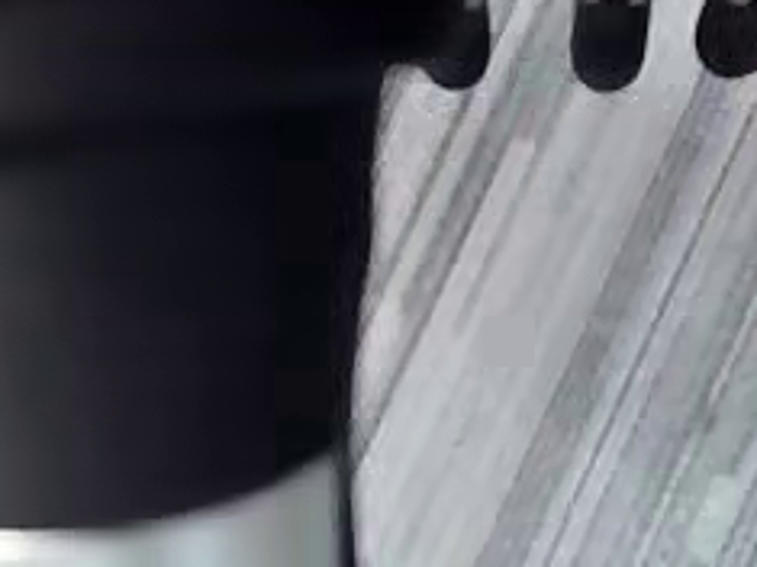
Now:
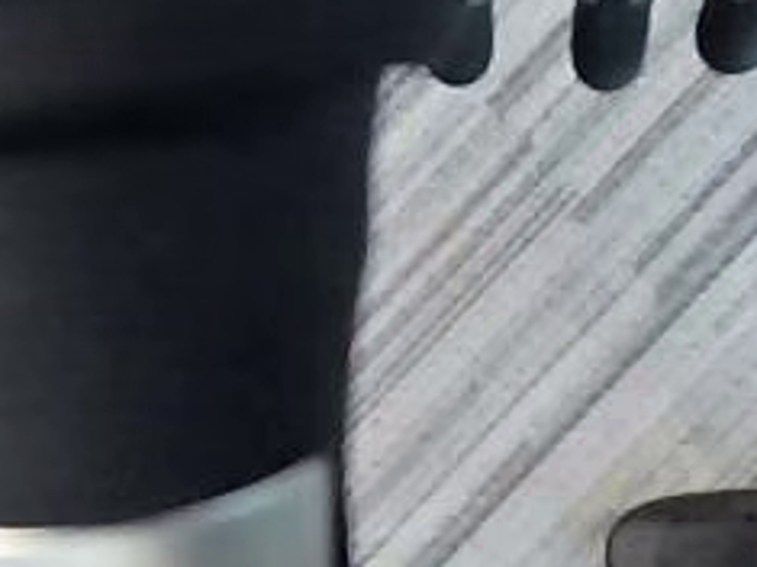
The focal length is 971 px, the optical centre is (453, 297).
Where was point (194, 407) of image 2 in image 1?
on the gripper
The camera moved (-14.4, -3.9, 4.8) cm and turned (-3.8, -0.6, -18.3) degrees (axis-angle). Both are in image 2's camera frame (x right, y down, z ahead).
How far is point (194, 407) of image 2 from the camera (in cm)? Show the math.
In image 1: it moves with the camera, so can't triangulate
Depth by eye ~ 5.1 cm
